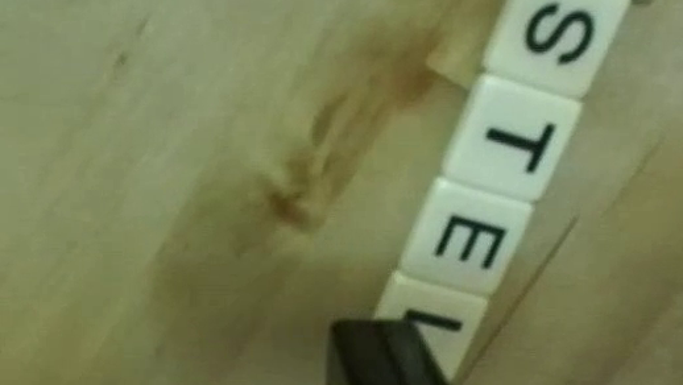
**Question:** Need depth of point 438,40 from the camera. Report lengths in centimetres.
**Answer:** Point 438,40 sits 16.6 centimetres from the camera.

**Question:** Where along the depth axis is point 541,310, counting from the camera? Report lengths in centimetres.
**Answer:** The distance between the lens and point 541,310 is 19.0 centimetres.

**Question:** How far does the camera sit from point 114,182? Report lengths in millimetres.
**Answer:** The range from the camera to point 114,182 is 159 millimetres.

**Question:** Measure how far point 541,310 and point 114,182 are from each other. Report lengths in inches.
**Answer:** Measured point to point, point 541,310 and point 114,182 are 3.4 inches apart.

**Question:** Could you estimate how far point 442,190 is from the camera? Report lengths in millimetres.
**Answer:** Point 442,190 sits 172 millimetres from the camera.

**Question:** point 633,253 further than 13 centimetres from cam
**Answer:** yep

